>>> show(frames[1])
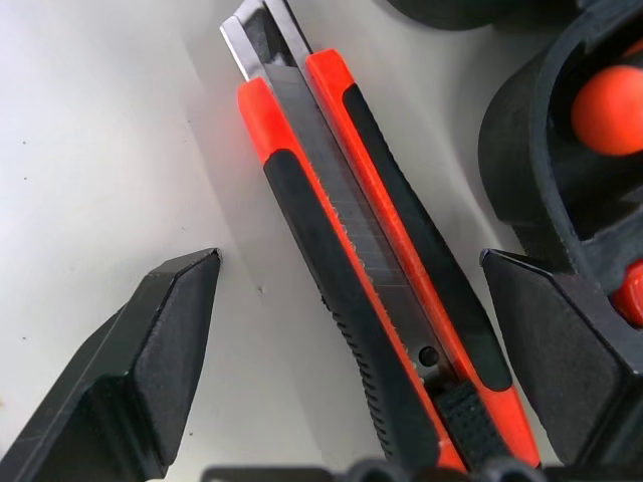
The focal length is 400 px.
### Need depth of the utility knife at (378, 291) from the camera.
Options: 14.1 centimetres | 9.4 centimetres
9.4 centimetres

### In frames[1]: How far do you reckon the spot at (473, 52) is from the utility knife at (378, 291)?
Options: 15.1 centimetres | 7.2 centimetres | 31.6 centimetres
7.2 centimetres

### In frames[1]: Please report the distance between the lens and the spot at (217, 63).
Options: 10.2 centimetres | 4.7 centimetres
10.2 centimetres

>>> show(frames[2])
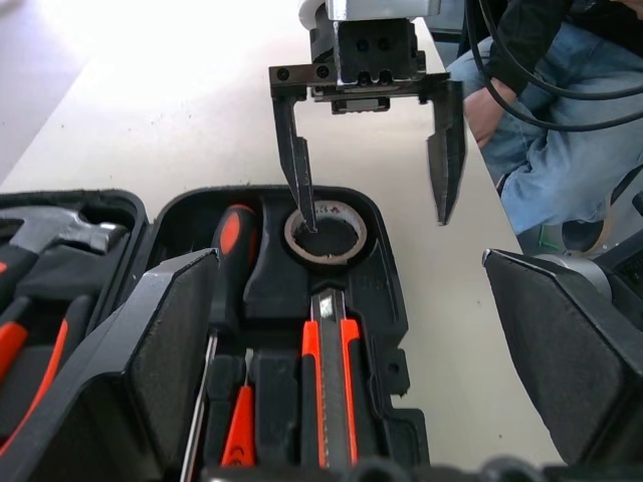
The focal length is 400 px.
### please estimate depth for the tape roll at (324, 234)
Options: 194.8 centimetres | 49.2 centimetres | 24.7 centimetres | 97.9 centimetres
24.7 centimetres

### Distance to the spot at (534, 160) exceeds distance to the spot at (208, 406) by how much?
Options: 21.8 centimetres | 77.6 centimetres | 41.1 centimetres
77.6 centimetres

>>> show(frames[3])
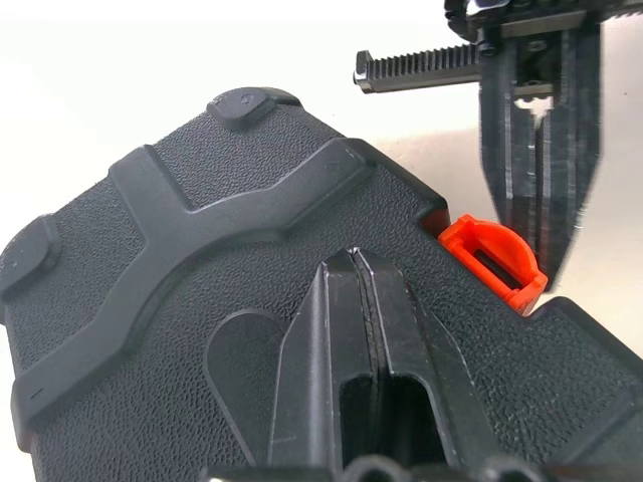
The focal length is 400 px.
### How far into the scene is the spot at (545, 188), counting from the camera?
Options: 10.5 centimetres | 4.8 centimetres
10.5 centimetres

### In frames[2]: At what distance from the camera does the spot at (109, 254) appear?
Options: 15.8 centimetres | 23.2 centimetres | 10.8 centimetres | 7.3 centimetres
23.2 centimetres

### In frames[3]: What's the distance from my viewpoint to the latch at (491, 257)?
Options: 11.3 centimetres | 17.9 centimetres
11.3 centimetres

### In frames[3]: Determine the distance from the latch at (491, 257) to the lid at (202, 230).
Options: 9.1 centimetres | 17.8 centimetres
9.1 centimetres

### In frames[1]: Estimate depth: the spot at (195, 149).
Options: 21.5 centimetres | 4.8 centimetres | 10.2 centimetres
10.2 centimetres

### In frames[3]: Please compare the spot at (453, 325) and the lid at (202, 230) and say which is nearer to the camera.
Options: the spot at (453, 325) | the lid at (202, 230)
the spot at (453, 325)

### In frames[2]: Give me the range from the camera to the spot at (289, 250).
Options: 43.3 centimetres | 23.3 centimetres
23.3 centimetres

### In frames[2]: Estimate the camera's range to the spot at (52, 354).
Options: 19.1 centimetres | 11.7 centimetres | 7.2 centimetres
19.1 centimetres

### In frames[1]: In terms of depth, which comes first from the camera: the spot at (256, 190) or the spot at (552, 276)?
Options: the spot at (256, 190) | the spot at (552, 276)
the spot at (552, 276)

